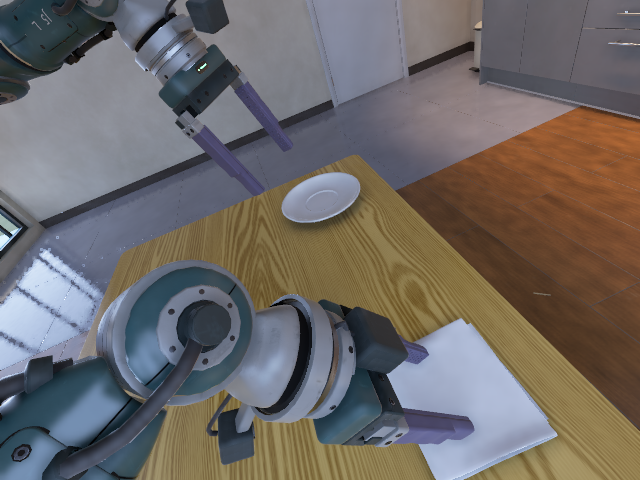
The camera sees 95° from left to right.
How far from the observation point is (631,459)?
22.0 centimetres

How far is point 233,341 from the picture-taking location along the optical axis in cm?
12.5

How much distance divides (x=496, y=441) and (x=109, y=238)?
3.022 meters

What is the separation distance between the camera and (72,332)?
1.752 m

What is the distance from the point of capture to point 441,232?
145.5 cm

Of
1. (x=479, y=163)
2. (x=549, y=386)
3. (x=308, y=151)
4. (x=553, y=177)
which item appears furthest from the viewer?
(x=308, y=151)

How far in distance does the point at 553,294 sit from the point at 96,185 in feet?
12.627

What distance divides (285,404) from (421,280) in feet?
0.917

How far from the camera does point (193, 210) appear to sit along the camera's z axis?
2450 millimetres

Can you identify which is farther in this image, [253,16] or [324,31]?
[324,31]

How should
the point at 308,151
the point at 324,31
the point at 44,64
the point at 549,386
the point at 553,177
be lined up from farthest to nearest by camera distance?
the point at 324,31, the point at 308,151, the point at 553,177, the point at 44,64, the point at 549,386

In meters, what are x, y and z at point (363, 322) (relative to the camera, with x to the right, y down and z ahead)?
(0.027, 0.051, 0.181)

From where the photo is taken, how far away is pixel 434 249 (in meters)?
0.420

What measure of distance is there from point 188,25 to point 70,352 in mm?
2021

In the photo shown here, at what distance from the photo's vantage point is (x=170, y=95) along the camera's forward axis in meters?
0.308

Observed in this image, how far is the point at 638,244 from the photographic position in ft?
3.660

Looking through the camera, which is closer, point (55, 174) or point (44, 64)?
point (44, 64)

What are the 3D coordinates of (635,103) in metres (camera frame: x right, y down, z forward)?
(1.725, -0.746, 1.617)

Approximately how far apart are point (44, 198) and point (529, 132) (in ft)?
14.129

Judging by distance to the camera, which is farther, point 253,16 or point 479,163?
point 253,16

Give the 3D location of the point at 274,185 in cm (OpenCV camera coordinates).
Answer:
(-36.1, -43.2, 234.3)

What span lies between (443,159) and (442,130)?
41.3cm

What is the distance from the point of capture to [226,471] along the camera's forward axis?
0.294 m
